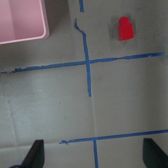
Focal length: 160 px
Q1. Tell me the distance from the viewpoint to the red block at (125, 29). [centimetres] Round it. Just the number.
A1. 42

Q2. Does reaching the red block at (125, 29) mean moving the hand left or right?
A2. right

Q3. Estimate the vertical offset, in the gripper frame, from the end-effector axis to the red block at (125, 29). [centimetres] Round it. Just the number. Use signs: + is down.
A3. -17

